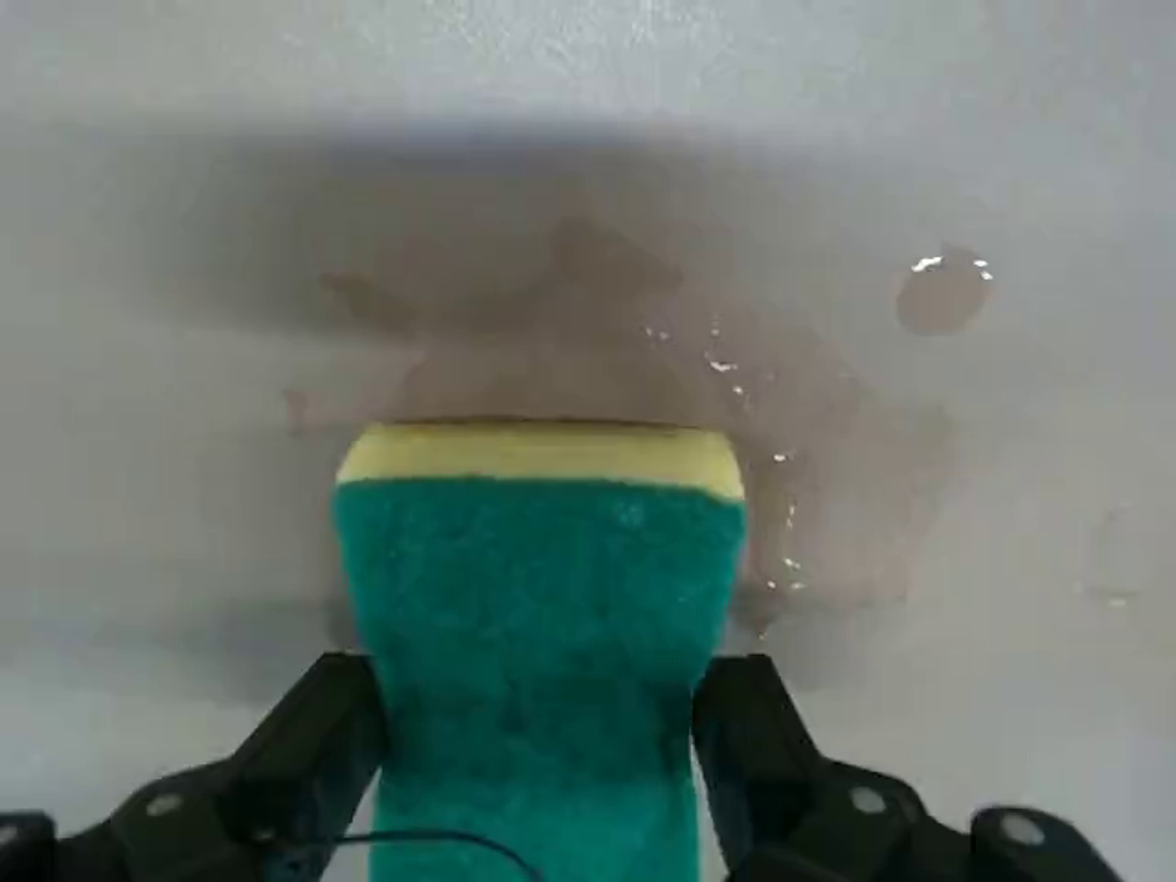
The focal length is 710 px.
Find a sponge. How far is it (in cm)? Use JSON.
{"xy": [541, 568], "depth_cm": 11.7}
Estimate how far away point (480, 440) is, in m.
0.120
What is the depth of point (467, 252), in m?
0.126
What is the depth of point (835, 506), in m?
0.151
